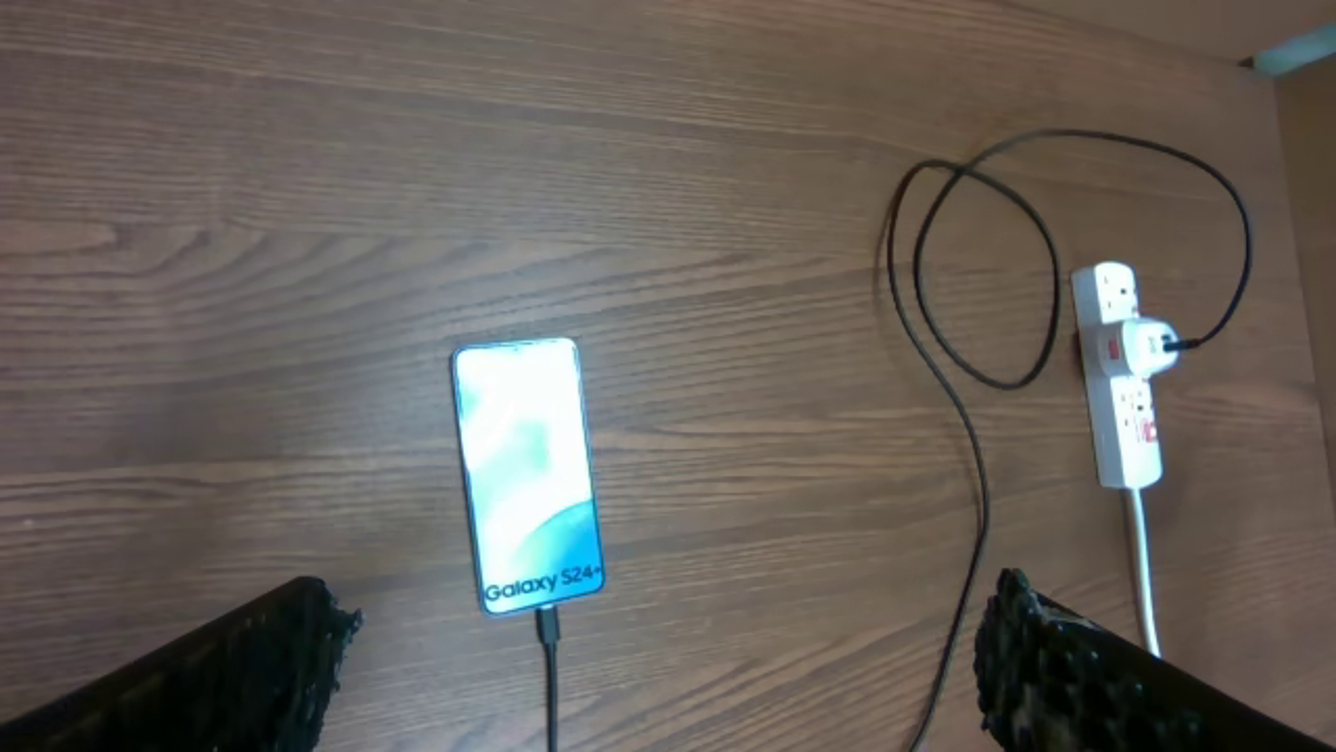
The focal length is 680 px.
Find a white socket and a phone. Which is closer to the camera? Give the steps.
White socket: pixel (1126, 387), depth: about 61.2 cm
Phone: pixel (527, 475), depth: about 40.6 cm
Depths: 40.6 < 61.2
Closer to the camera: phone
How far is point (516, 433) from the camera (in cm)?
40.6
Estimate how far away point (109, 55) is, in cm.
34.8
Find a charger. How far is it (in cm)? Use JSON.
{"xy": [980, 481], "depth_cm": 56.5}
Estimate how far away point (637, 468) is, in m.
0.443
